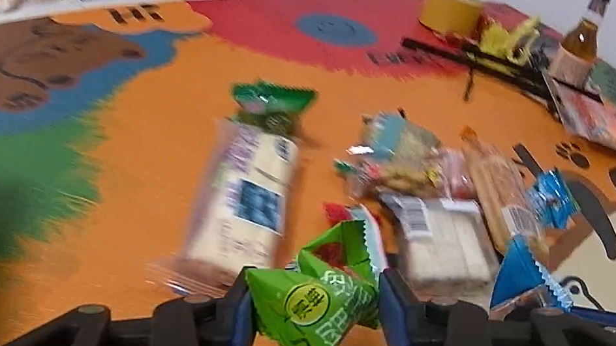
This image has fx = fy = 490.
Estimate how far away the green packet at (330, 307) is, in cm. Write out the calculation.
Real size ≈ 3.4 cm
Edges: (271, 337), (376, 284)
Size in the image = √((376 - 271)² + (337 - 284)²) = 118 px
Distance = focal length × real size / size in the image = 490 × 3.4 / 118 = 14.1 cm
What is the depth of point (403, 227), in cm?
27.1
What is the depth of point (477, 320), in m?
0.094
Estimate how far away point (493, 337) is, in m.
0.093
